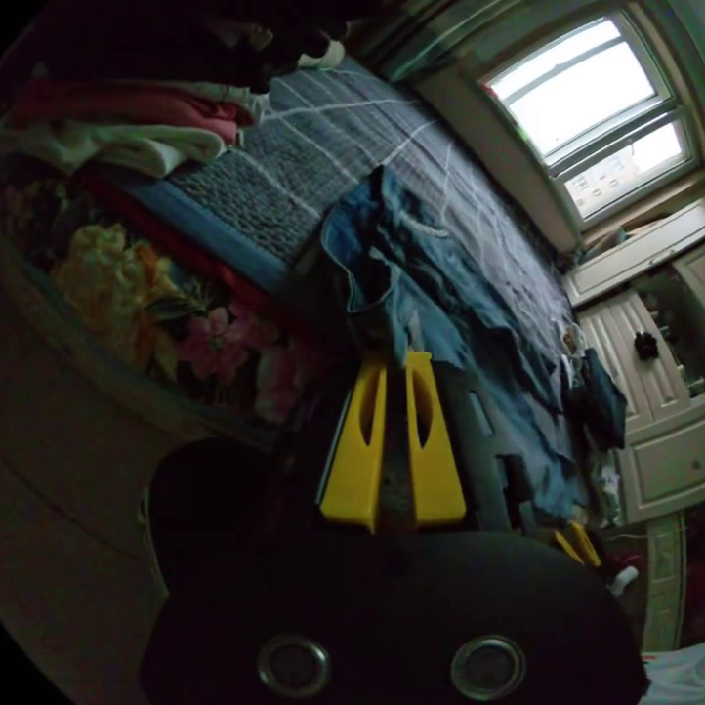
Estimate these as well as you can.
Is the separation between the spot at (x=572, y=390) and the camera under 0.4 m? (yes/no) No
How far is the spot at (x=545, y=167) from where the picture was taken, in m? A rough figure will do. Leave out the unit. 1.82
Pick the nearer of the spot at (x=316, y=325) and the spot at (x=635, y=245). spot at (x=316, y=325)
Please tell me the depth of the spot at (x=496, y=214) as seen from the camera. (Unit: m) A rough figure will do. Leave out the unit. 1.51
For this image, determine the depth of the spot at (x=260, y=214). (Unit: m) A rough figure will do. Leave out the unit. 0.31
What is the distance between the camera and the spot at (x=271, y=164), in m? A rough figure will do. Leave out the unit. 0.36
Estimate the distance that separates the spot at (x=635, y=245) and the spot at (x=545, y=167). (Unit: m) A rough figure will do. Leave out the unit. 1.18
